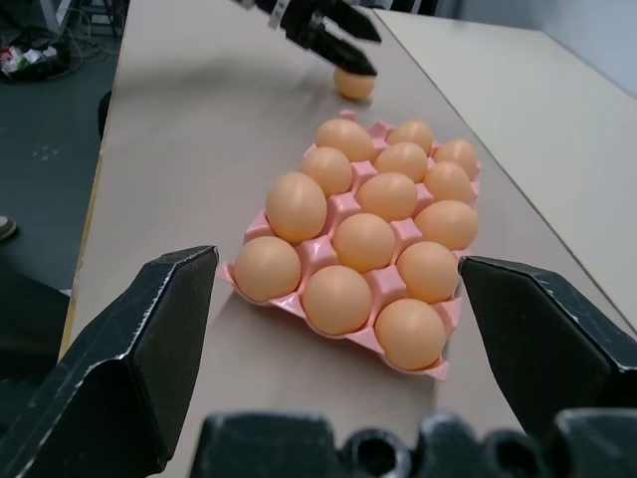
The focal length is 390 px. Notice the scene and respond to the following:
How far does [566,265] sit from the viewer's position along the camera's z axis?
1.071 ft

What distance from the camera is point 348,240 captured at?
24.2 cm

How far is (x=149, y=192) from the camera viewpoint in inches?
11.72

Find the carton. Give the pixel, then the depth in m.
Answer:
(441, 370), 0.214 m

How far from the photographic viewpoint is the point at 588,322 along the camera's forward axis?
64 millimetres

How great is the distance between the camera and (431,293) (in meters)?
0.240

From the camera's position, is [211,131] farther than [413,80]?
No

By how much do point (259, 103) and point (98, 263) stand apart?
0.793 feet

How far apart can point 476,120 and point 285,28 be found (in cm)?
25.0

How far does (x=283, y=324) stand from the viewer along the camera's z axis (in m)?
0.243

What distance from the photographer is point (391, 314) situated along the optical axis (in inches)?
8.55

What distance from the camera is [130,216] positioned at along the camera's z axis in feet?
0.913

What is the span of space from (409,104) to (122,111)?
1.034 feet

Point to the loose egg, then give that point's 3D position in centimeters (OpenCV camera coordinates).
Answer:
(354, 83), at (4.4, -16.7, 42.9)

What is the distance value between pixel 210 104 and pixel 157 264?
0.357 meters

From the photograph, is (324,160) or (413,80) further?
(413,80)

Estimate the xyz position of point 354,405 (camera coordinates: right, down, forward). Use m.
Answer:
(0.022, 0.092, 0.214)

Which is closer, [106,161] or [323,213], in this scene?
[323,213]

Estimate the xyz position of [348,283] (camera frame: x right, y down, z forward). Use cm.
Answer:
(1.9, 2.5, 21.7)
